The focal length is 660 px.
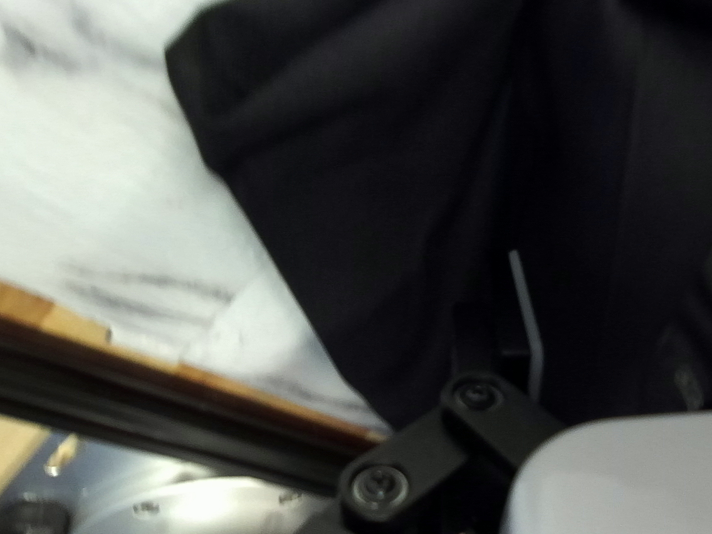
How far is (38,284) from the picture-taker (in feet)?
0.645

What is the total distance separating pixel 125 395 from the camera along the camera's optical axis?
0.748ft

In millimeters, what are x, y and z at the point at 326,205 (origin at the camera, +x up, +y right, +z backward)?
(17, -8, -181)

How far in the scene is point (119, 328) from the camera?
213 millimetres

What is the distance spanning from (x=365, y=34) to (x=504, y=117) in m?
0.045

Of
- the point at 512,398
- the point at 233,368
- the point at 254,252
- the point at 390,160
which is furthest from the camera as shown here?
the point at 233,368

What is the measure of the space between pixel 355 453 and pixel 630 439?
0.717ft

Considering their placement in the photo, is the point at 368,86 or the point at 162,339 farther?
the point at 162,339

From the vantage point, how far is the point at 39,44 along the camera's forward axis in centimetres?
15.1

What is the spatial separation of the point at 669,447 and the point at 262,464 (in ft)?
0.720

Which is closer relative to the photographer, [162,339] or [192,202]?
[192,202]

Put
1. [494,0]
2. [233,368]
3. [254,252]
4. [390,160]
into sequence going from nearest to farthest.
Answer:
[494,0], [390,160], [254,252], [233,368]

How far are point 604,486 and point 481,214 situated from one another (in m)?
0.123

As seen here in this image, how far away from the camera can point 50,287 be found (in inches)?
7.78

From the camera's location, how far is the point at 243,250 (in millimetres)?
198

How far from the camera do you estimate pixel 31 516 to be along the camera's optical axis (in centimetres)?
26.4

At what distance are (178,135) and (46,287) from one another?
6.4cm

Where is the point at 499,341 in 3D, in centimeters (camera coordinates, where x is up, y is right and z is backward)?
(-1.3, 2.5, -11.2)

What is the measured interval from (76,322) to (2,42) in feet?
0.300

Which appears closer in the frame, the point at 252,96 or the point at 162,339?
the point at 252,96

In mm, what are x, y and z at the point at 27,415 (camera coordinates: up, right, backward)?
(-46, -100, -214)

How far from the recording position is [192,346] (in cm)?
22.2

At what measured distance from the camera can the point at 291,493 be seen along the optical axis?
276mm
